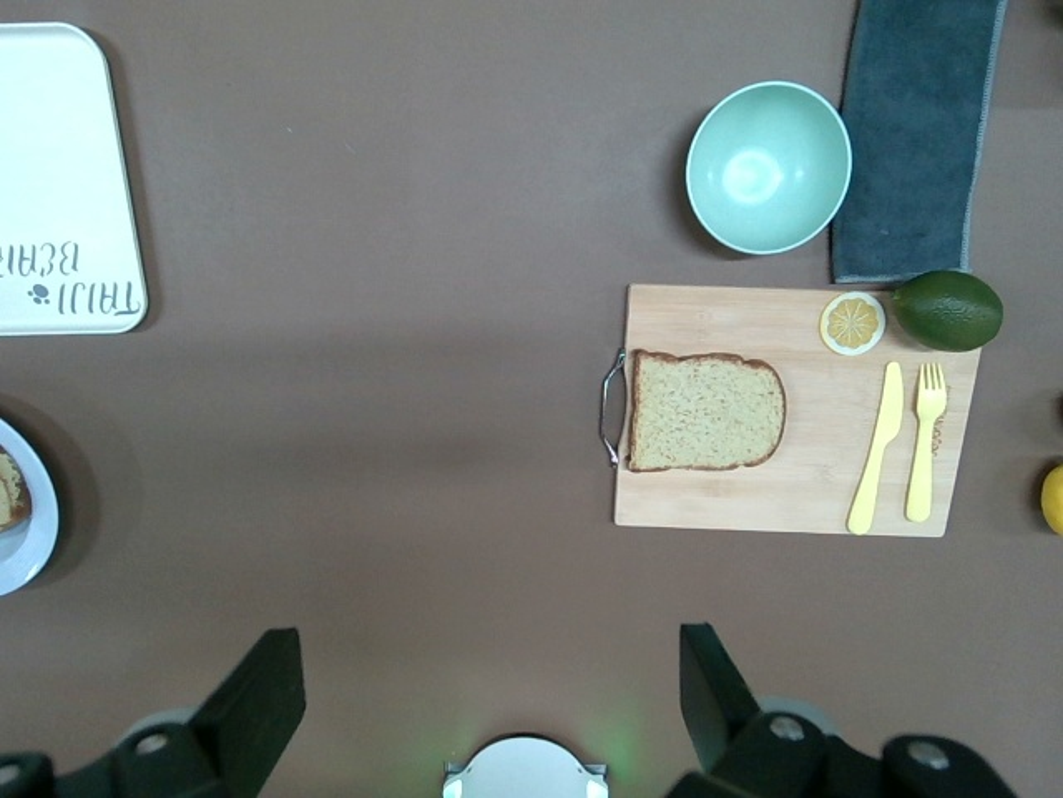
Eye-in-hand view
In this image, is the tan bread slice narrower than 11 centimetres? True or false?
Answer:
False
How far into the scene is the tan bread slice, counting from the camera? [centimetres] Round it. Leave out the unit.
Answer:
61
